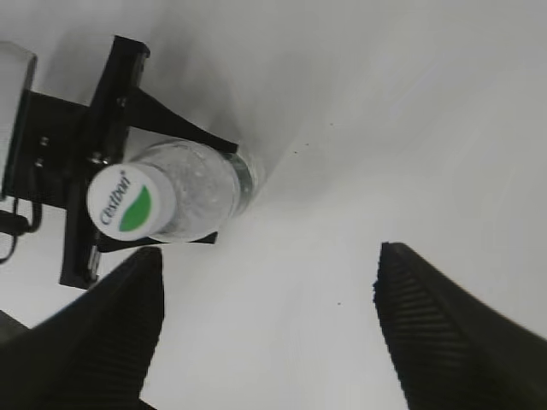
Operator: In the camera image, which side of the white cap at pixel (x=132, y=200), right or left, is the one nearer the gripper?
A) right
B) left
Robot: A) right
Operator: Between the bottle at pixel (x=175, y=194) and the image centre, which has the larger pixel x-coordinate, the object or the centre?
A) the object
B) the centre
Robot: B) the centre
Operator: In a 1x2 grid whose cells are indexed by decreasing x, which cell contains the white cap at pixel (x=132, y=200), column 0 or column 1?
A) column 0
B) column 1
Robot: B) column 1
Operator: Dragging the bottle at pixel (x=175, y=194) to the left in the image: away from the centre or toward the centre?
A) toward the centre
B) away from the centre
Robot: B) away from the centre
